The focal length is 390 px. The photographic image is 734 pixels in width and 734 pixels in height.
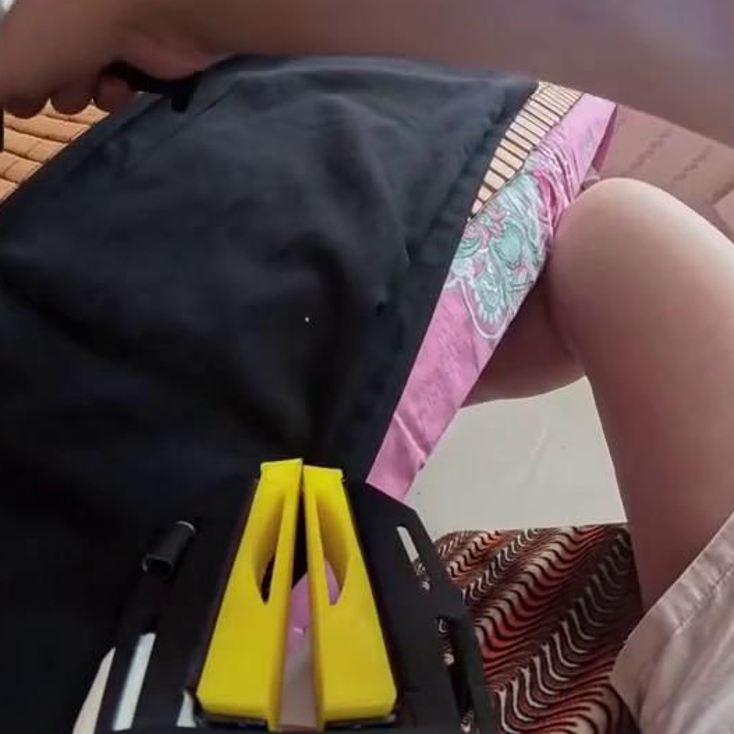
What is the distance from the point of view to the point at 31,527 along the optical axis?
123mm

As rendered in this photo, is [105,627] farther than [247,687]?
Yes

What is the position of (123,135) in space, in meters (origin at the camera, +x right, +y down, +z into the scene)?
(-0.170, -0.185, 0.238)

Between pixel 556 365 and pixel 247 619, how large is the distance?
1.440 ft

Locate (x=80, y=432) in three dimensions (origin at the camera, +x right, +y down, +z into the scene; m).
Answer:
(-0.130, 0.024, 0.147)

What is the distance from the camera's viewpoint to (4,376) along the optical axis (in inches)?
5.73

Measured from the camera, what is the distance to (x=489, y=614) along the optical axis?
36.7 cm

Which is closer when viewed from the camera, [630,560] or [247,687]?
[247,687]

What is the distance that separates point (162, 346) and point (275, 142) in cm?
17.5

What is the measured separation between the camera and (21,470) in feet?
0.43

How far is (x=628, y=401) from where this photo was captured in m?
0.26

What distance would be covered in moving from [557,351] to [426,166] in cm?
23.8

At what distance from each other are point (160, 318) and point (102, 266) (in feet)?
0.17

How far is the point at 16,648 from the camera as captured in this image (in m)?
0.10

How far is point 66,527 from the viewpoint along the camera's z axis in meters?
0.13

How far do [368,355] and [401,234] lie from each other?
0.09m

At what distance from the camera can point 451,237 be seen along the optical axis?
0.27 meters

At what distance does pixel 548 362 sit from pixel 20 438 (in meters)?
0.47

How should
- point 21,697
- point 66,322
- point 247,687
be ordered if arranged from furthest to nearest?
point 66,322 > point 21,697 > point 247,687

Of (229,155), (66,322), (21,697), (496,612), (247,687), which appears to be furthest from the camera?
(496,612)

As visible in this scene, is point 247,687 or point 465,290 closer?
point 247,687

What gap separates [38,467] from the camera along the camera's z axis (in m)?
0.13

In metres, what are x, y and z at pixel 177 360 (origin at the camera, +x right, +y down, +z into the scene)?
(-0.089, -0.006, 0.175)
